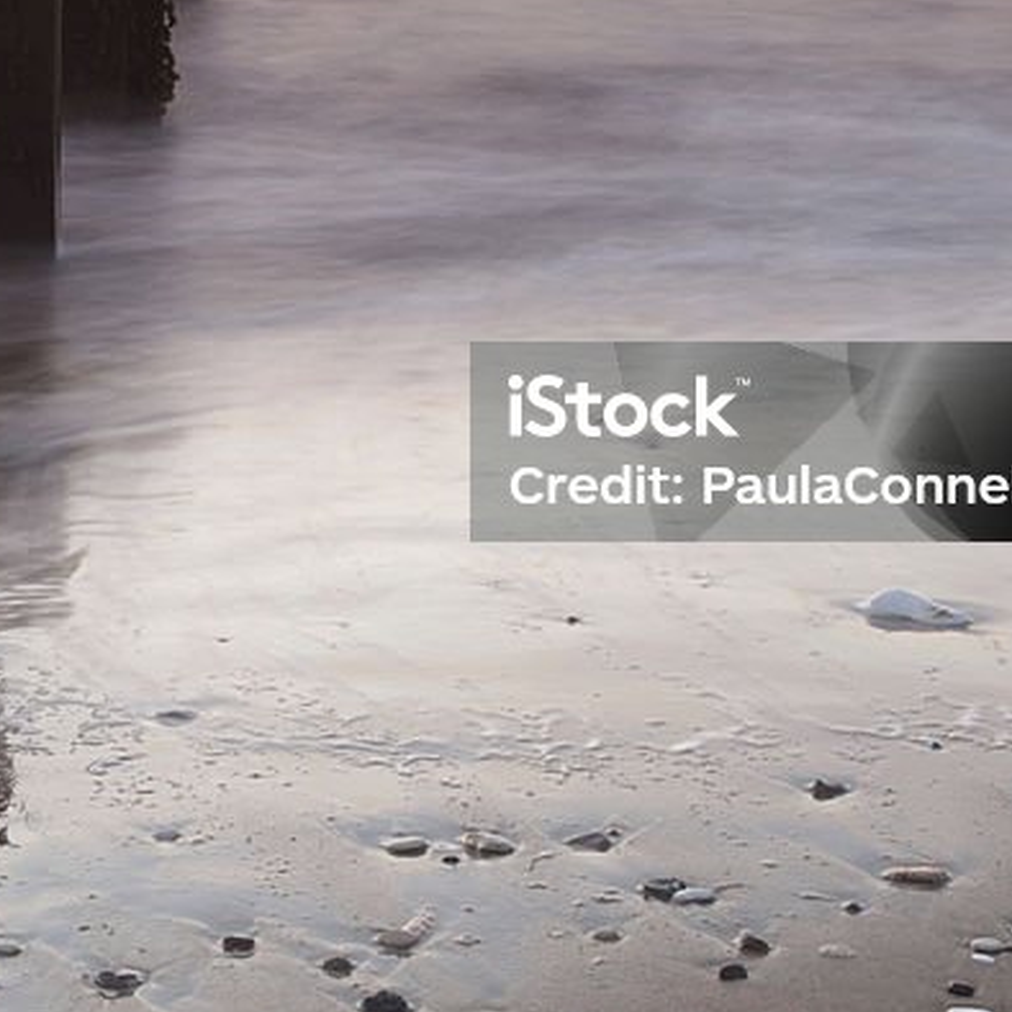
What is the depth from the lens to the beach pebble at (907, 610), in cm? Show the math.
Opposite edges: (856, 610), (968, 614)
Physical size across the view ≈ 16.4 cm
Apparent size = √((968 - 856)² + (614 - 610)²) = 112 px
Focal length ≈ 2880 px
Distance from the camera = focal length × physical size / apparent size = 2880 × 16.4 / 112 = 421.7 cm
